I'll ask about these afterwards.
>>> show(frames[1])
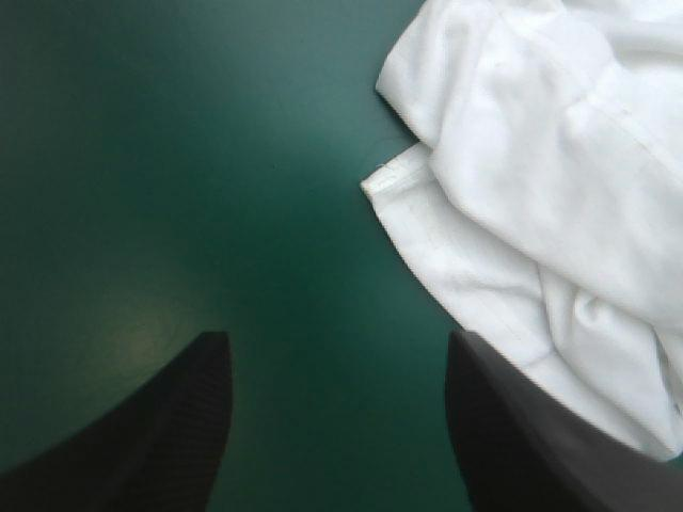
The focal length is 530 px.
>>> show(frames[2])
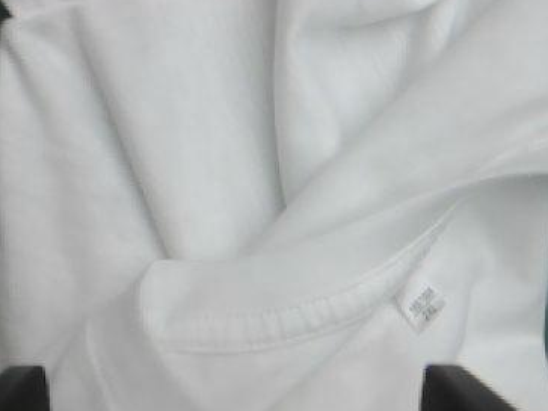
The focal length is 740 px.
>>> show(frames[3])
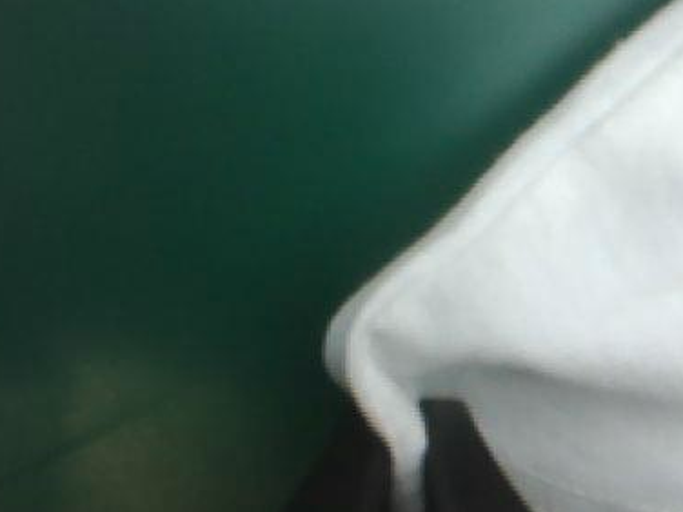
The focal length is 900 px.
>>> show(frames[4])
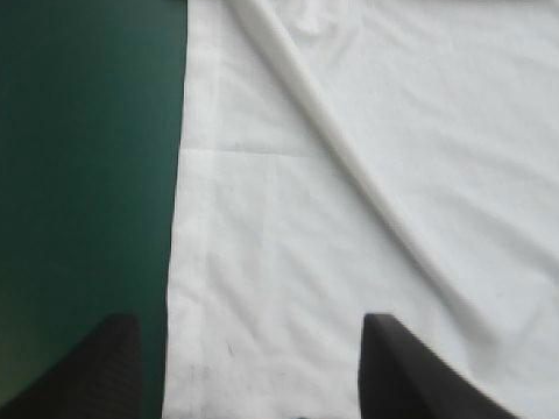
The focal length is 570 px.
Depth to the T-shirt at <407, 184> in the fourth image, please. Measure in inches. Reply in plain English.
Depth: 14.2 inches.
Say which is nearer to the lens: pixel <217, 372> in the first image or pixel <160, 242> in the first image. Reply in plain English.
The closer one is pixel <217, 372> in the first image.
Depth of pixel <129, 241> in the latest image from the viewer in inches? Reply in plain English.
13.2 inches or so.
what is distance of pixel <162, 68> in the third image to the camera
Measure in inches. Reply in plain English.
Looks like 4.4 inches.
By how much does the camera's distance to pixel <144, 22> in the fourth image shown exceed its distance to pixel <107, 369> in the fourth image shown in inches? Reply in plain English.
10.4 inches farther.
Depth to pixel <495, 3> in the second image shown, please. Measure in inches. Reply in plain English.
9.9 inches or so.
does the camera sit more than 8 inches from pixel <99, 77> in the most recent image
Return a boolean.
True
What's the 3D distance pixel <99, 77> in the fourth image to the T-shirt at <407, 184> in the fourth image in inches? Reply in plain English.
Looks like 7.9 inches.
